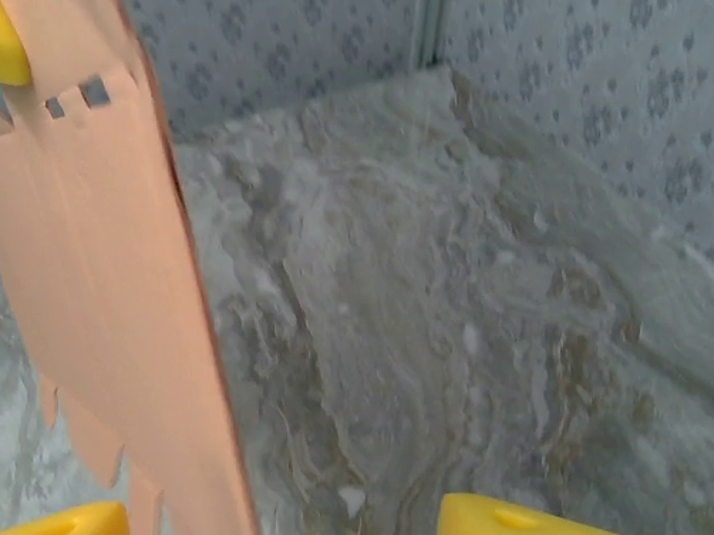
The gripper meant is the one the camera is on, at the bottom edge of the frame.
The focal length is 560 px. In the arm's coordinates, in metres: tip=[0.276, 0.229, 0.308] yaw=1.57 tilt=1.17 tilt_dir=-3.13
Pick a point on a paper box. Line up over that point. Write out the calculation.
Paper box: pixel (105, 313)
Going straight down, the gripper lands: below the picture
Gap right in the picture ≈ -0.056 m
Gap up in the picture ≈ 0.082 m
Picture right, in the arm's axes = (cos(yaw), sin(yaw)) = (cos(1.57), sin(1.57)) = (0.001, 1.000)
Picture up, in the arm's axes = (-sin(yaw), cos(yaw)) = (-1.000, 0.001)
Move = gap right × picture right + gap up × picture up = -0.056 × (0.001, 1.000) + 0.082 × (-1.000, 0.001) = (-0.082, -0.056) m
New position = tip + move = (0.276, 0.229) + (-0.082, -0.056) = (0.194, 0.173) m
Distance to move = √((-0.082)² + (-0.056)²) = 0.099 m
Lined up before the move (within 0.02 m)? 0.099 ≥ 0.02, so no
